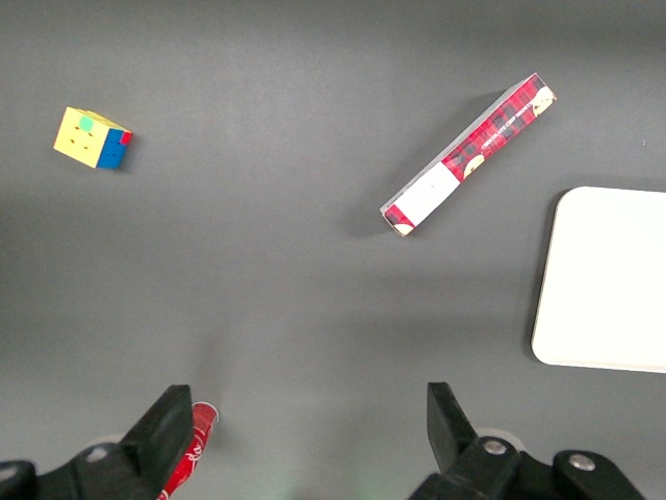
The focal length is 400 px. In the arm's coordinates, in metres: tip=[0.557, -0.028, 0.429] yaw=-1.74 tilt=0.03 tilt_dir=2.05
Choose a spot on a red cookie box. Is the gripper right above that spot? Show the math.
Red cookie box: pixel (467, 156)
Where the gripper would land: (333, 237)
Gap right in the picture ≈ 0.160 m
Gap up in the picture ≈ 0.105 m
Picture right, in the arm's axes = (cos(yaw), sin(yaw)) = (cos(-1.74), sin(-1.74)) = (-0.168, -0.986)
Picture up, in the arm's axes = (-sin(yaw), cos(yaw)) = (0.986, -0.168)
Move = gap right × picture right + gap up × picture up = 0.160 × (-0.168, -0.986) + 0.105 × (0.986, -0.168) = (0.077, -0.175) m
Target = tip + move = (0.557, -0.028) + (0.077, -0.175) = (0.634, -0.203) m
Length of the move = √(0.077² + (-0.175)²) = 0.191 m
Lined up (within 0.02 m)? 0.191 ≥ 0.02, so no
